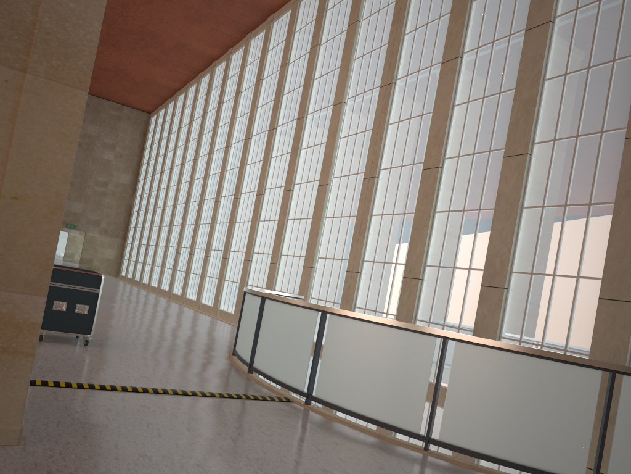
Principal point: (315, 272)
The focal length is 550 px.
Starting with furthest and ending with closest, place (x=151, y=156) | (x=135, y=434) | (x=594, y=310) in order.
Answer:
(x=151, y=156), (x=594, y=310), (x=135, y=434)

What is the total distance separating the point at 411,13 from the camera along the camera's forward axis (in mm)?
19820

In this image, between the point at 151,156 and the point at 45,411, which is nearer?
the point at 45,411

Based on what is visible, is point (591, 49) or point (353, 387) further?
point (591, 49)

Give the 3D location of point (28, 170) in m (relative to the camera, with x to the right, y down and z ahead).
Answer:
(-2.74, -0.97, 5.20)

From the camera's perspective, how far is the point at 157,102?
175 ft

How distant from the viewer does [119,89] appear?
5143cm

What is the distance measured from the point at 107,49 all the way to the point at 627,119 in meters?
39.9

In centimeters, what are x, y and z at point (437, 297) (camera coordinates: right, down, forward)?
(360, 72, 1607)

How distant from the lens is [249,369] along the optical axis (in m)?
11.6

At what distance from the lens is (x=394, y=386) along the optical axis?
27.3 ft

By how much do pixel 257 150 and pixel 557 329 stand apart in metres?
21.3

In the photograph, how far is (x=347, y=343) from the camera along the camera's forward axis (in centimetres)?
903

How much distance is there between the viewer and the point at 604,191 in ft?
39.8

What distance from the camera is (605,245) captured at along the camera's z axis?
11.9m

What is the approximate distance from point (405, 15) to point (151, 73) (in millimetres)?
31308

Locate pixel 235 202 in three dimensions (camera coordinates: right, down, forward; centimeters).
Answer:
(-464, -408, 3149)

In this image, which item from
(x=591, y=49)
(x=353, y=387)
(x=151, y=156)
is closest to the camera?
(x=353, y=387)

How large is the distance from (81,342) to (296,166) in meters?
15.8

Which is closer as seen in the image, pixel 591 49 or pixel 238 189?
pixel 591 49

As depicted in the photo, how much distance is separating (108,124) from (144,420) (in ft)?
181

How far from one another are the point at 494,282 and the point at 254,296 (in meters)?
6.31

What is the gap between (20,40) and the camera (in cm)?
513
